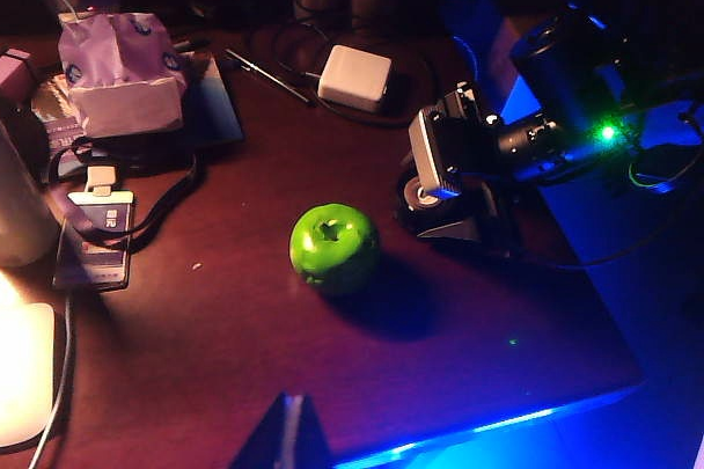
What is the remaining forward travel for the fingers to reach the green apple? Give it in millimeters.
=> 308
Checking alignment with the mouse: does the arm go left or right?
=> left
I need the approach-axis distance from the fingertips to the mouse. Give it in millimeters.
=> 216
